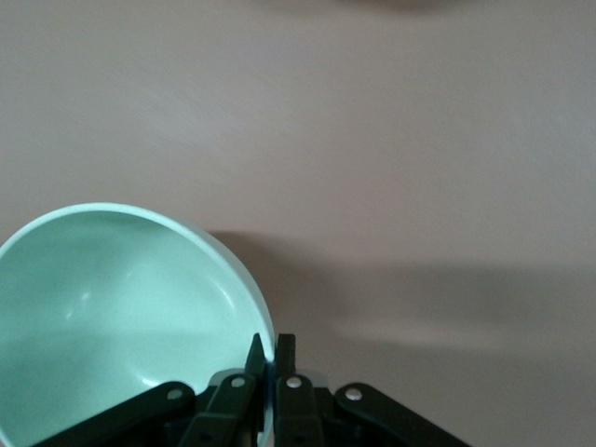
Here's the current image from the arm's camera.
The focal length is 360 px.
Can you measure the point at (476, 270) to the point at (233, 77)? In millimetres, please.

177

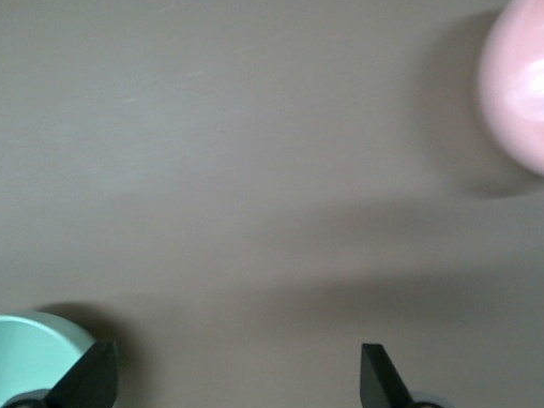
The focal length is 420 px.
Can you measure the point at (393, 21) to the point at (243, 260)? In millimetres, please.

214

